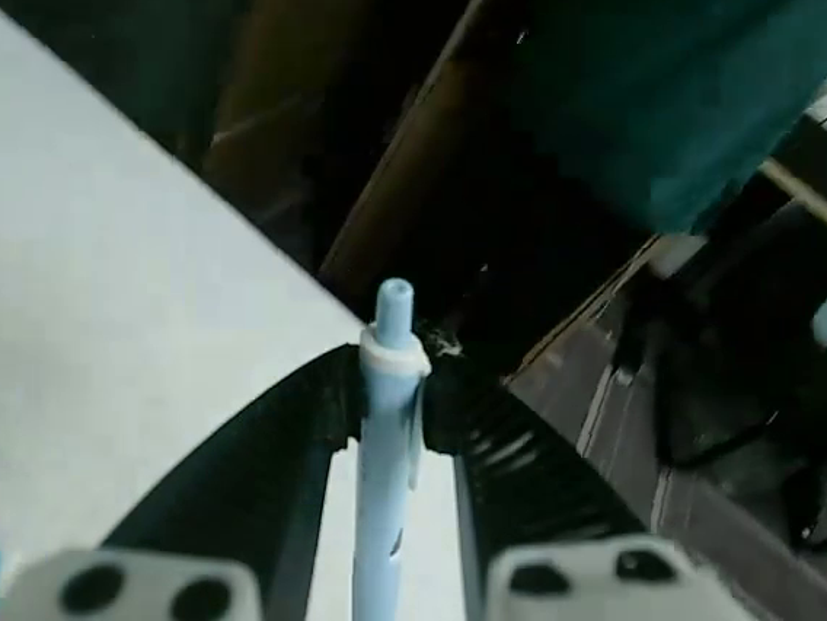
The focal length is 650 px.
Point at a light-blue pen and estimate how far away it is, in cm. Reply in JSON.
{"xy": [386, 461], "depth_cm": 13.9}
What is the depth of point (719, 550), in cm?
167.1
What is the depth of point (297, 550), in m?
0.093
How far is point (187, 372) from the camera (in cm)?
44.4
